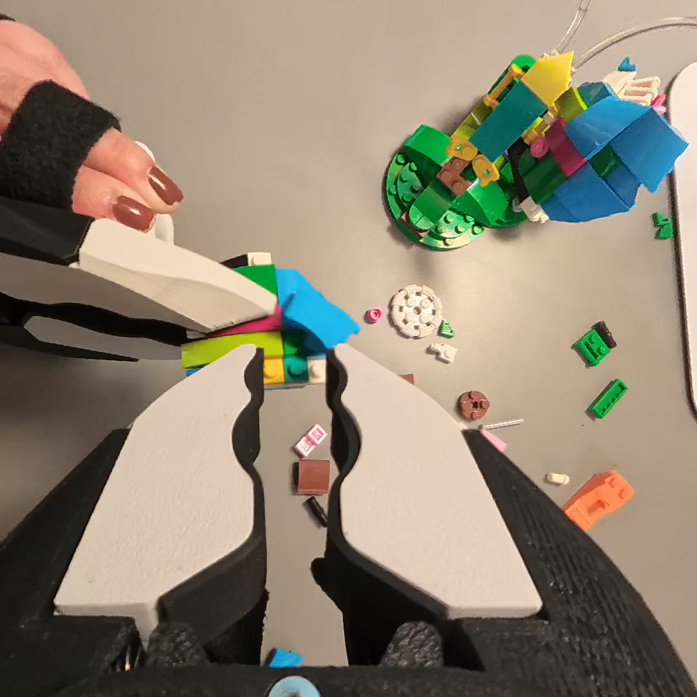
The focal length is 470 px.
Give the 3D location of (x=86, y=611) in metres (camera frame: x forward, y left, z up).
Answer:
(0.057, 0.035, -0.035)

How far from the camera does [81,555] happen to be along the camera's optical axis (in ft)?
0.210

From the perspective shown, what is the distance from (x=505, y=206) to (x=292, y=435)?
168 mm

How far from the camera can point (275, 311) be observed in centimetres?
14.9

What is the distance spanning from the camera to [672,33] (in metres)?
0.322

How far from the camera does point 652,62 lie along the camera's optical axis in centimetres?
31.6

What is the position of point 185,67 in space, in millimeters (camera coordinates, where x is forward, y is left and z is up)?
(249, 88, 146)

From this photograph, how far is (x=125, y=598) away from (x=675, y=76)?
39.2cm

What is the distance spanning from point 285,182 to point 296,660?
0.806ft

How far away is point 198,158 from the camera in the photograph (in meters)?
0.245

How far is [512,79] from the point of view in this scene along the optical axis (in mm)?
212

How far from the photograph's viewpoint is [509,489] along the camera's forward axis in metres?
0.084

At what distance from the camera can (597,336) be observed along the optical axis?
28.2 centimetres

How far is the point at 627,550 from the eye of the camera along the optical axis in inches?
10.89

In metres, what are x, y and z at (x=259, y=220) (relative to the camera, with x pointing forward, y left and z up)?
(0.249, 0.049, 0.066)
